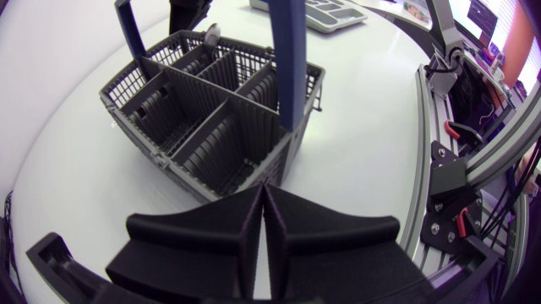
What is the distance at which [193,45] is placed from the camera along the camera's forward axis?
0.807ft

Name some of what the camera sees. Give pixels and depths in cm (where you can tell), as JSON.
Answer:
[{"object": "organizer", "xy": [325, 13], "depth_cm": 45.5}, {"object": "basket", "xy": [211, 110]}]

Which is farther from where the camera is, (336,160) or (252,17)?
(252,17)

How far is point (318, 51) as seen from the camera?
1.291ft

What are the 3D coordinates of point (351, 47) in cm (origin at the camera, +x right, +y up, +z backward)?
(22.6, 23.1, -41.4)

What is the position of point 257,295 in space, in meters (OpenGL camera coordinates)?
(-0.006, -0.171, -0.156)

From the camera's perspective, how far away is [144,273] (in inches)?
1.07

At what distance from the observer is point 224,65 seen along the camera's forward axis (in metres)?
0.24

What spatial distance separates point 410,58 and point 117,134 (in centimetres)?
76.2

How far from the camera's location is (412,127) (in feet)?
0.90

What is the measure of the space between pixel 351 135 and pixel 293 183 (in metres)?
0.12

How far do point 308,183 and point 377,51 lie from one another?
43.1 cm

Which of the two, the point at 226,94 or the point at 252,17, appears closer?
the point at 226,94

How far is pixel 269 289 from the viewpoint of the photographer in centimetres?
16.0

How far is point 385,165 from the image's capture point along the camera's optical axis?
23.8 cm

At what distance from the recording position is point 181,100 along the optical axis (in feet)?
0.79

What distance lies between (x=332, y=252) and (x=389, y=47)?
616 mm
